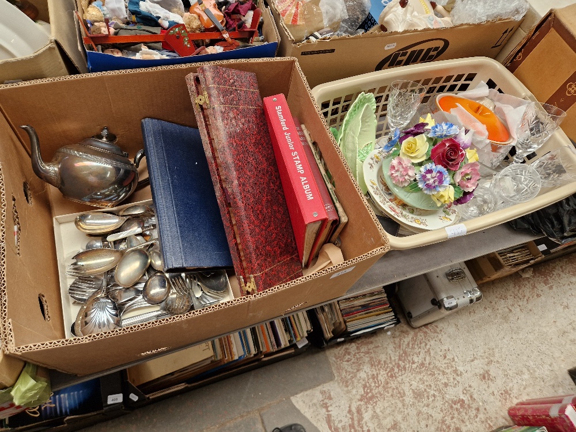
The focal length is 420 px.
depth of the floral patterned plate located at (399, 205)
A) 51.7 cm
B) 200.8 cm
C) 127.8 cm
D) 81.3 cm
D
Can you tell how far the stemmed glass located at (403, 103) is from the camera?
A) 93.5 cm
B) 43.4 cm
A
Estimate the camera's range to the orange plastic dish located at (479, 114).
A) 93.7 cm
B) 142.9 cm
A
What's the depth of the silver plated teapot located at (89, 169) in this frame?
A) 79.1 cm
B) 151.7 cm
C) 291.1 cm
A
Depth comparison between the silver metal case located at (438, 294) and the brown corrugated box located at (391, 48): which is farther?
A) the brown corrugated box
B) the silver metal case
B
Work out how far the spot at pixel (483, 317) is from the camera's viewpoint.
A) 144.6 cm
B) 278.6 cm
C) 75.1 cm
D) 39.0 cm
A
